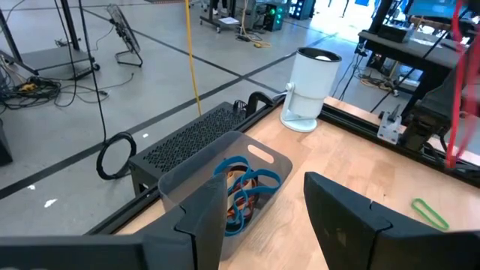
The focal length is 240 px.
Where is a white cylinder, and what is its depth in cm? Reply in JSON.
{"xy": [317, 62], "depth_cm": 53.0}
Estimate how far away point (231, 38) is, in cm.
408.5
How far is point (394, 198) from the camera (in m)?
0.502
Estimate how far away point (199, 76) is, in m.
2.785
